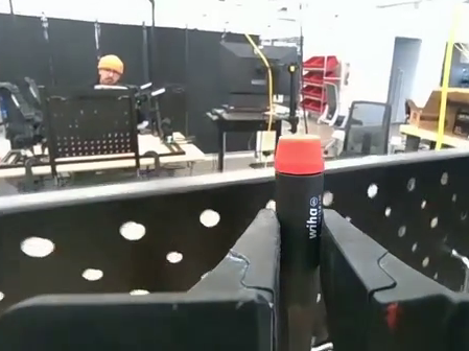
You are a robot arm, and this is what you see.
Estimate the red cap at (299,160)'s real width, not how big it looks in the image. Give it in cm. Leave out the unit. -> 1.3
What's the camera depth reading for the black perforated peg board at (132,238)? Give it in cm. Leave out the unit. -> 10.7
